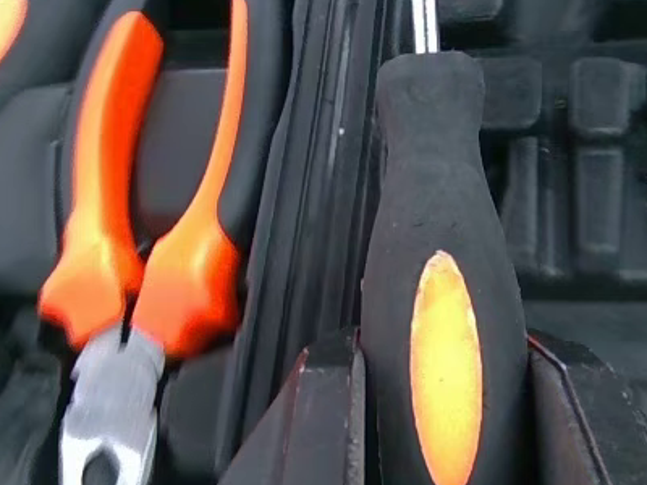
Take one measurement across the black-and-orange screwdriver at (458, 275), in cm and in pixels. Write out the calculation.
Actual size ≈ 2.0 cm
Endpoints: (365, 279), (514, 273)
Size in the image = √((514 − 365)² + (279 − 273)²) = 149 px
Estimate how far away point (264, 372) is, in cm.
11.6
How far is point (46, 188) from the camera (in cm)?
14.1
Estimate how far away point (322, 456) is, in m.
0.064
